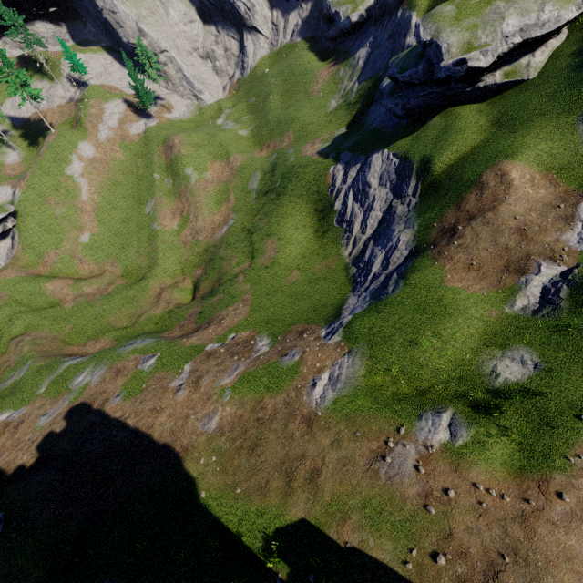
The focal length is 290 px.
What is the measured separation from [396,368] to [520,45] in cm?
2802

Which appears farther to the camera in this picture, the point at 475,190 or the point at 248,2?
the point at 248,2

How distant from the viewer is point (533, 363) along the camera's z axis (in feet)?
49.1

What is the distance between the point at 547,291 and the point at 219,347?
24000mm

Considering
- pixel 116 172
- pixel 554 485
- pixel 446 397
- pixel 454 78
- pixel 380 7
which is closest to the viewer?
pixel 554 485

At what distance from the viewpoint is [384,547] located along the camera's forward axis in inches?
472

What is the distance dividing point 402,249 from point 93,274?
46.0 meters

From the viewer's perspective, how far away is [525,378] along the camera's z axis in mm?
14711

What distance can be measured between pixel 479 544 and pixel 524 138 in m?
26.1

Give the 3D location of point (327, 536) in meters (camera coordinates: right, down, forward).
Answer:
(1.60, 10.88, 12.96)

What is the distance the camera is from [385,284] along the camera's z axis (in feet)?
77.7

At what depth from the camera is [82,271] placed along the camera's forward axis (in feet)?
152

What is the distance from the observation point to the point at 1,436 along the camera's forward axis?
24.4 meters

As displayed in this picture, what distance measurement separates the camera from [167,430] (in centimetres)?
2022

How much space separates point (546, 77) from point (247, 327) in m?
32.4

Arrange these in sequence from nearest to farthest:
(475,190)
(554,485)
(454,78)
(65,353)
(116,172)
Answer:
1. (554,485)
2. (475,190)
3. (454,78)
4. (65,353)
5. (116,172)

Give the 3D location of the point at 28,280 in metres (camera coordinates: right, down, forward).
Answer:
(-38.12, -1.65, 42.28)

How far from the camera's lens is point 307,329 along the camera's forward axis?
24.9m

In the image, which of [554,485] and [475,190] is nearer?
[554,485]

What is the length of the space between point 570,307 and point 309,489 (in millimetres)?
16756

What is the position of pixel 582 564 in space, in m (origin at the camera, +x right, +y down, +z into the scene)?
(9.77, 9.16, 9.79)

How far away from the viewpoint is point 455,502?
39.8 feet
